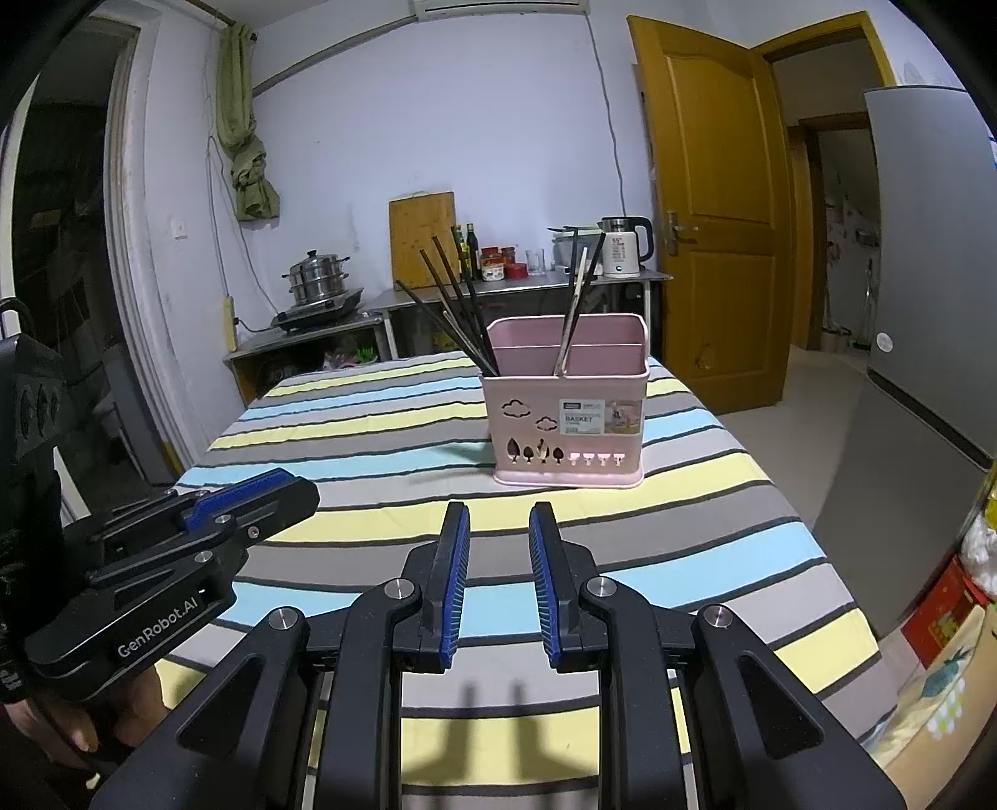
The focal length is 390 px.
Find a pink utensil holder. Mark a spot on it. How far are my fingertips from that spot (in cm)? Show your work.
Where the fingertips would meet: pixel (498, 523), depth ≈ 12.9 cm
Pink utensil holder: pixel (572, 428), depth ≈ 33.0 cm
Ahead = object depth − fingertip depth = 33.0 − 12.9 = 20.1 cm
Right of the fingertips ≈ 6.6 cm
Down from the fingertips ≈ -2.7 cm
Distance = √(ahead² + right² + down²) = √(20.1² + 6.6² + (-2.7)²) = 21.3 cm
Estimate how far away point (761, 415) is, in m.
1.68
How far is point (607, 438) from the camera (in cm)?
32.6
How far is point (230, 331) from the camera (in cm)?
130.8
